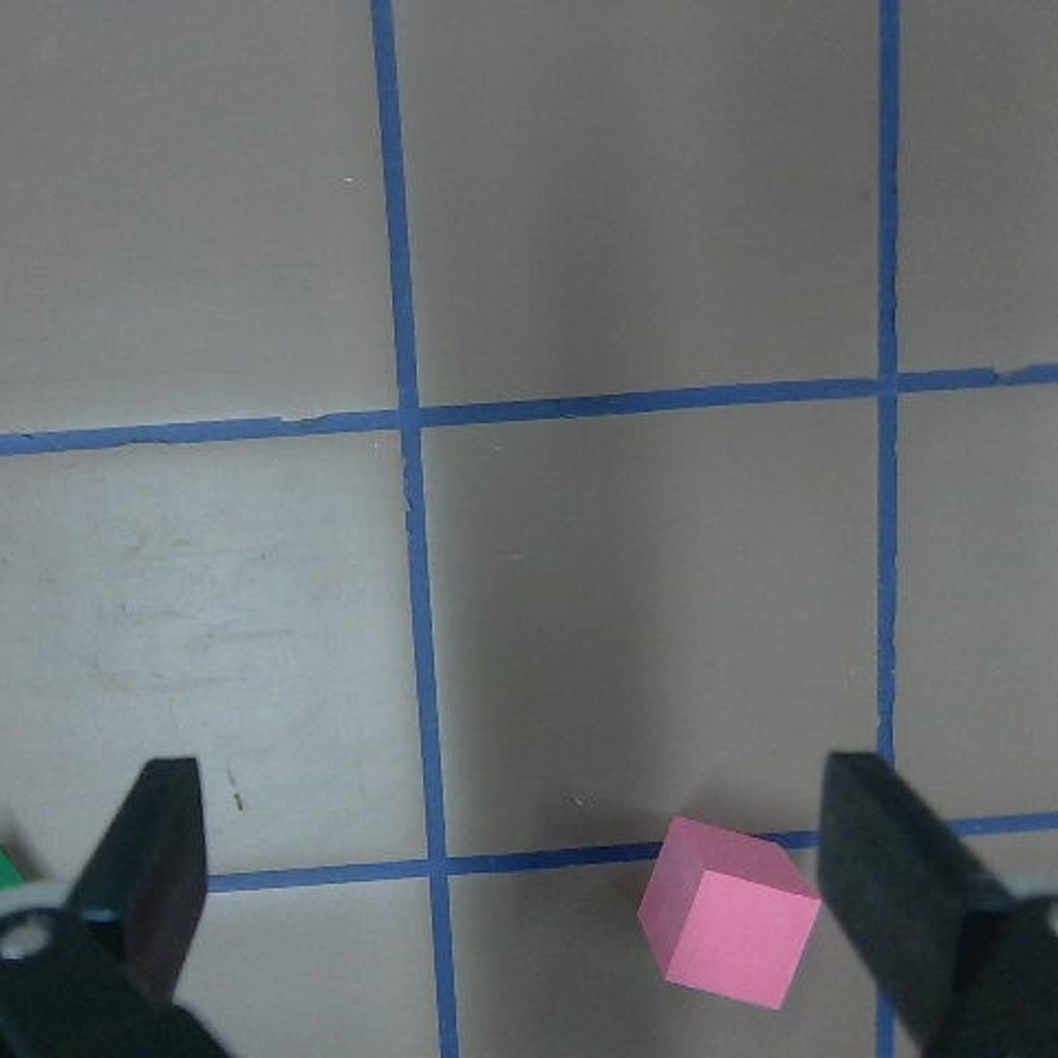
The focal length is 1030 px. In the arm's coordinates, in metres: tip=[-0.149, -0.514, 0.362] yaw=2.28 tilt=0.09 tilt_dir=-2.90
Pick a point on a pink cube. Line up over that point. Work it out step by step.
Pink cube: pixel (730, 909)
Where the gripper would land: (446, 513)
Gap right in the picture ≈ 0.130 m
Gap up in the picture ≈ -0.184 m
Picture right, in the arm's axes = (cos(yaw), sin(yaw)) = (cos(2.28), sin(2.28)) = (-0.651, 0.759)
Picture up, in the arm's axes = (-sin(yaw), cos(yaw)) = (-0.759, -0.651)
Move = gap right · picture right + gap up · picture up = 0.130 · (-0.651, 0.759) + (-0.184) · (-0.759, -0.651) = (0.055, 0.218) m
New position = tip + move = (-0.149, -0.514) + (0.055, 0.218) = (-0.094, -0.296) m
Distance to move = √(0.055² + 0.218²) = 0.225 m
Lined up already (within 0.02 m)? 0.225 ≥ 0.02, so no
